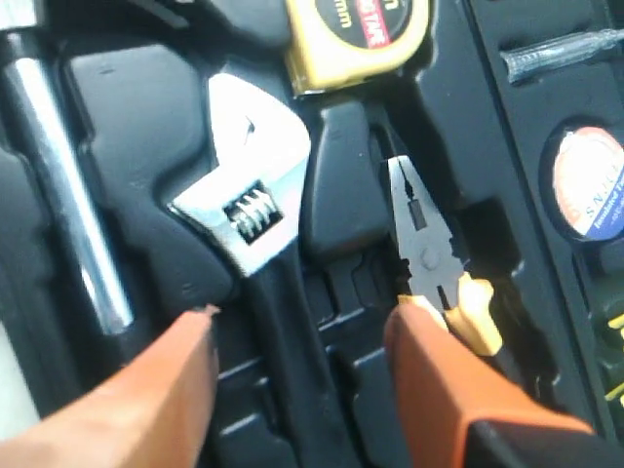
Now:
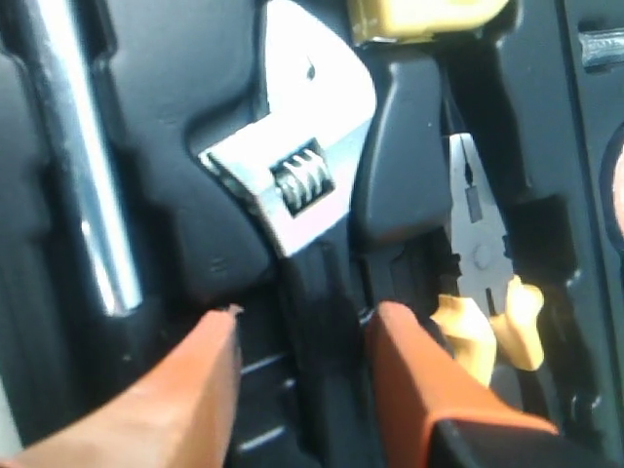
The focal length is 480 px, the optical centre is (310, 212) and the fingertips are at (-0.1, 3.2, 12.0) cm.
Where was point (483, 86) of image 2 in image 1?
[415, 112]
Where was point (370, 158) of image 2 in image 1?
[310, 189]
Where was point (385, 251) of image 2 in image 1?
[344, 262]
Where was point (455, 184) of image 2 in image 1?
[397, 200]
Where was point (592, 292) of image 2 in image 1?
[539, 279]
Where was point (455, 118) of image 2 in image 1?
[398, 140]
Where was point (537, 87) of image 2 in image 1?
[460, 107]
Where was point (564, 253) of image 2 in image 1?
[508, 247]
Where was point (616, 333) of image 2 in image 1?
[572, 314]
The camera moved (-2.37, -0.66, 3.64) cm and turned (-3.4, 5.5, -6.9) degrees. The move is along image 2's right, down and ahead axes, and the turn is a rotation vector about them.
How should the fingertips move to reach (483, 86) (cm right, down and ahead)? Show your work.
Same point in image 1: (415, 112)
Lens distortion: small
Corrected for the turn = (415, 112) rotated by (3.4, -5.5, 6.9) degrees = (382, 95)
Disparity in x = 382 - 483 = -101 px
Pixels from centre = 382 - 310 = 72 px
Depth = (focal length · move right - pixels from centre · move ahead) / disparity = (480 · (-2.37) - 72 · 3.64) / (-101) = (-1137.6 - 262.08) / (-101) = -1399.68 / (-101) = 13.9 cm
Right of the camera = (x - centre x) · depth / focal length = (483 - 310) · 13.9 / 480 = 5.0 cm
Down from the camera = (y - centre y) · depth / focal length = (86 - 212) · 13.9 / 480 = -3.6 cm
Offset = (right, down, depth) - fingertips = (5.0, -3.6, 13.9) - (-0.1, 3.2, 12.0) = (5.1, -6.8, 1.9) cm
Between the fingers? no
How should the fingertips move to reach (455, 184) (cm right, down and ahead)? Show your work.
Same point in image 1: (397, 200)
Lens distortion: small
Corrected for the turn = (397, 200) rotated by (3.4, -5.5, 6.9) degrees = (353, 180)
Disparity in x = 353 - 455 = -102 px
Pixels from centre = 353 - 310 = 43 px
Depth = (focal length · move right - pixels from centre · move ahead) / disparity = (480 · (-2.37) - 43 · 3.64) / (-102) = (-1137.6 - 156.52) / (-102) = -1294.12 / (-102) = 12.7 cm
Right of the camera = (x - centre x) · depth / focal length = (455 - 310) · 12.7 / 480 = 3.8 cm
Down from the camera = (y - centre y) · depth / focal length = (184 - 212) · 12.7 / 480 = -0.7 cm
Offset = (right, down, depth) - fingertips = (3.8, -0.7, 12.7) - (-0.1, 3.2, 12.0) = (3.9, -3.9, 0.7) cm
Between the fingers? no
